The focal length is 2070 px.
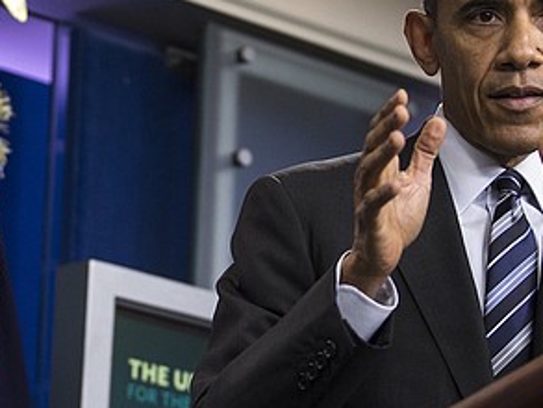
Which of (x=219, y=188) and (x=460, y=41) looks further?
(x=219, y=188)

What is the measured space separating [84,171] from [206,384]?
3.49 metres

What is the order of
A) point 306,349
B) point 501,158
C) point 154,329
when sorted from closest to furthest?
point 306,349
point 501,158
point 154,329

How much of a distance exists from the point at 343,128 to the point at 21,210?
3.11ft

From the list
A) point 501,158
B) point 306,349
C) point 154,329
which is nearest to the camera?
point 306,349

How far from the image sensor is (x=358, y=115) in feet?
18.7

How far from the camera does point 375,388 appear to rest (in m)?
1.75

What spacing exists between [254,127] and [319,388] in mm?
3860

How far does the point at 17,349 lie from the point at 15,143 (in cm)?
95

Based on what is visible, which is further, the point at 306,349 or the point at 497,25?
the point at 497,25

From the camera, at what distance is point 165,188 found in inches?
213

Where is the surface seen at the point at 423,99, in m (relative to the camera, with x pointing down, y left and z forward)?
(-0.30, -0.43, 5.99)

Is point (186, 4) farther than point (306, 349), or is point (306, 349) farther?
point (186, 4)

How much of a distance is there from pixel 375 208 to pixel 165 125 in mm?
3906

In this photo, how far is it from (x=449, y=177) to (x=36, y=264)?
341 cm

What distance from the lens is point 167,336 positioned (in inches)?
193

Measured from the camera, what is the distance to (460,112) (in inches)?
77.8

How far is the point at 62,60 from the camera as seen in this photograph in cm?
538

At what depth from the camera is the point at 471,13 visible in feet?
6.65

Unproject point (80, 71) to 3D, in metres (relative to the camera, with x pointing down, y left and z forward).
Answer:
(-0.34, 0.49, 5.34)

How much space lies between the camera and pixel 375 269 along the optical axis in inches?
62.1

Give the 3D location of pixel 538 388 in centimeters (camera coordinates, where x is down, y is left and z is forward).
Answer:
(9, -14, 108)

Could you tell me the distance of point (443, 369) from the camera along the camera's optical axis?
175 cm
